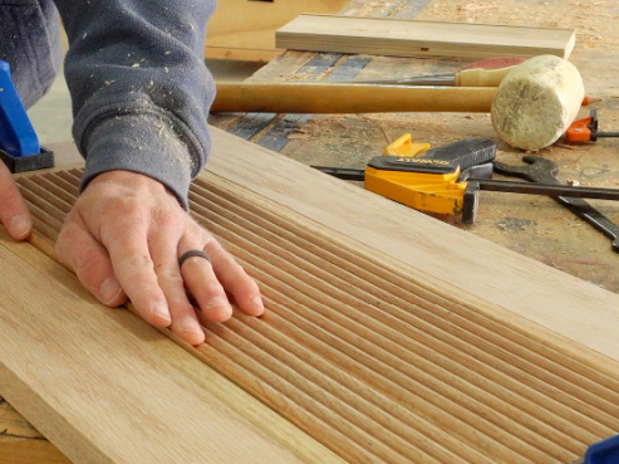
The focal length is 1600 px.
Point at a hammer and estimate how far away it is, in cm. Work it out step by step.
Position in the image: (510, 101)
Opposite edges: (217, 94), (579, 101)
Size in pixels = √((579 - 217)² + (101 - 94)²) = 362 px
Actual size ≈ 32.7 cm
Distance from the camera = focal length × actual size / size in pixels = 1600 × 32.7 / 362 = 144.5 cm
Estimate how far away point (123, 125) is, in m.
1.195
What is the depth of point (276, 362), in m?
1.040
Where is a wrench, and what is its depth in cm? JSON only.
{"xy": [573, 204], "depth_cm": 132.9}
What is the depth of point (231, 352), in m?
1.053
